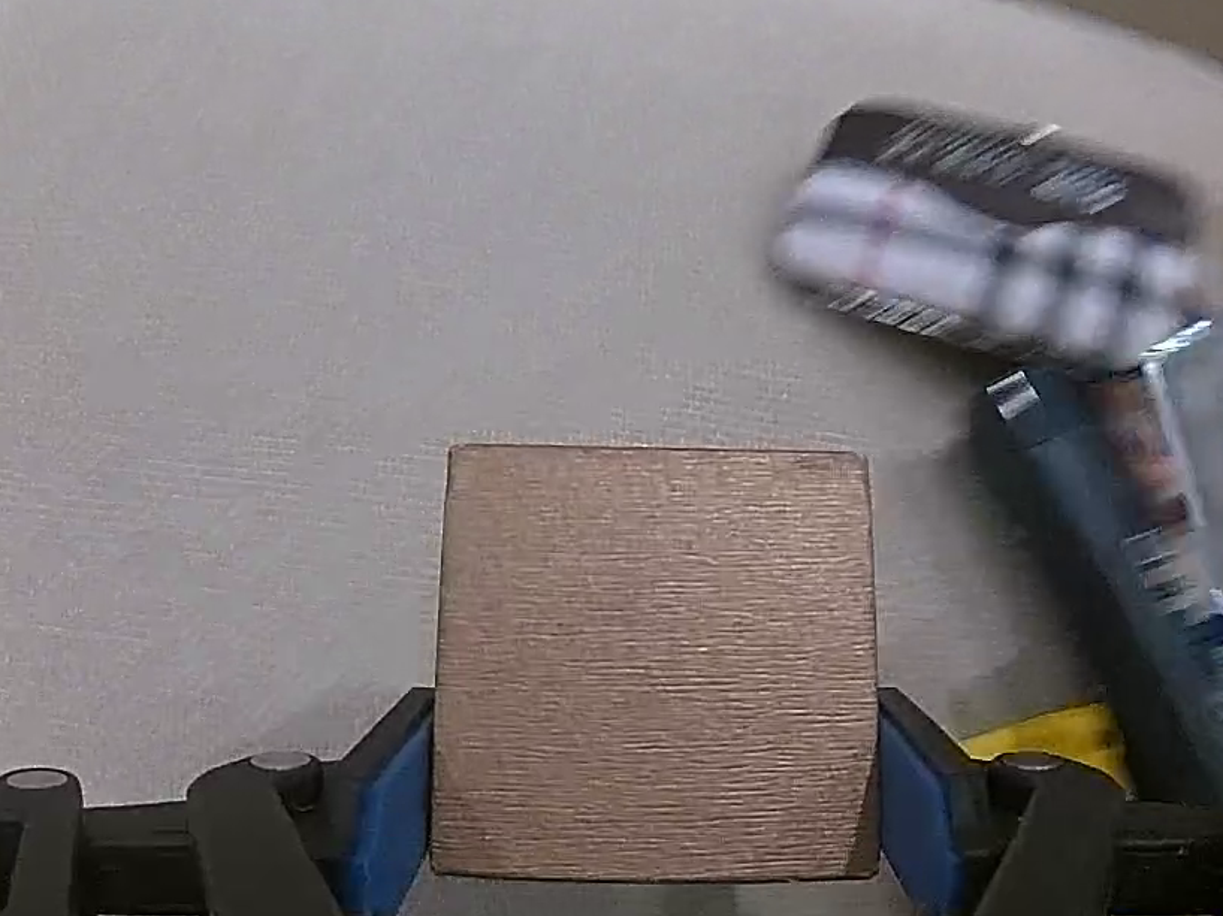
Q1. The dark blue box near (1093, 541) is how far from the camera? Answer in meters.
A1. Approx. 0.236 m

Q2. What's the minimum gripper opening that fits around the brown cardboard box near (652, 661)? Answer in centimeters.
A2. Approx. 5.5 cm

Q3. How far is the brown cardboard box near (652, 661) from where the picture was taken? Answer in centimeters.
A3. Approx. 13.7 cm

